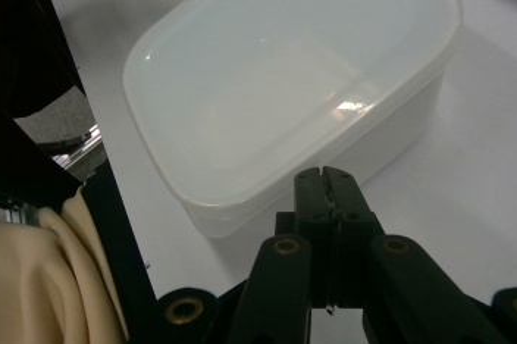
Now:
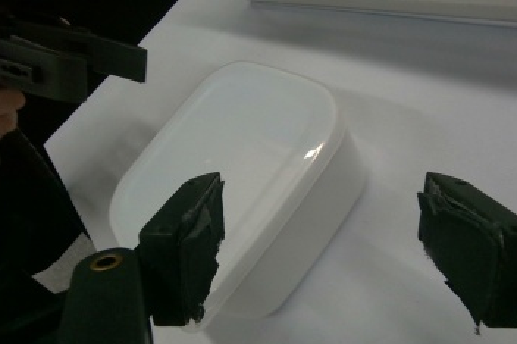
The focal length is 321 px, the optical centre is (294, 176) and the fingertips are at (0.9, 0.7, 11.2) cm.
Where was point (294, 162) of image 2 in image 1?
[362, 88]
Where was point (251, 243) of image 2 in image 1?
[293, 167]
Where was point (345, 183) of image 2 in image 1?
[411, 122]
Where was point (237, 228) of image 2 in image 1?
[272, 146]
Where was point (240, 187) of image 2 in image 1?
[286, 96]
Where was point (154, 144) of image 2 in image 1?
[192, 3]
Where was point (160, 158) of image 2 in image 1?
[197, 24]
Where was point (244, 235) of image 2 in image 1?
[282, 157]
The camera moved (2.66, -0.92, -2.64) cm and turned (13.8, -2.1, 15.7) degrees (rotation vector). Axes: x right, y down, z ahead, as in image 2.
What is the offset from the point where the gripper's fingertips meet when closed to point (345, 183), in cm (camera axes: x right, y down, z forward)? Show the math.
In image 1: (411, 122)
Lens distortion: small
With the camera's turn undone = (411, 122) rotated by (-13.8, 2.1, -15.7) degrees = (413, 168)
Shift in x = 413 - 345 = 68 px
Pixels from centre = 413 - 294 = 119 px
Depth = (focal length · move right - pixels from centre · move ahead) / shift = (321 · 2.66 - 119 · (-2.64)) / 68 = (853.86 - (-314.16)) / 68 = 1168.02 / 68 = 17.2 cm
Right of the camera = (x - centre x) · depth / focal length = (345 - 294) · 17.2 / 321 = 2.7 cm
Down from the camera = (y - centre y) · depth / focal length = (183 - 176) · 17.2 / 321 = 0.4 cm
From the fingertips = (right, down, depth) - fingertips = (2.7, 0.4, 17.2) - (0.9, 0.7, 11.2) = (1.8, -0.3, 6.0) cm
Between the fingers? no
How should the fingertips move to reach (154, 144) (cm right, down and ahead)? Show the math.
In image 1: (192, 3)
Lens distortion: small
With the camera's turn undone = (192, 3) rotated by (-13.8, 2.1, -15.7) degrees = (183, 122)
Shift in x = 183 - 154 = 29 px
Pixels from centre = 183 - 294 = -111 px
Depth = (focal length · move right - pixels from centre · move ahead) / shift = (321 · 2.66 - (-111) · (-2.64)) / 29 = (853.86 - 293.04) / 29 = 560.82 / 29 = 19.3 cm
Right of the camera = (x - centre x) · depth / focal length = (154 - 294) · 19.3 / 321 = -8.4 cm
Down from the camera = (y - centre y) · depth / focal length = (144 - 176) · 19.3 / 321 = -1.9 cm
From the fingertips = (right, down, depth) - fingertips = (-8.4, -1.9, 19.3) - (0.9, 0.7, 11.2) = (-9.3, -2.6, 8.1) cm
Between the fingers? no
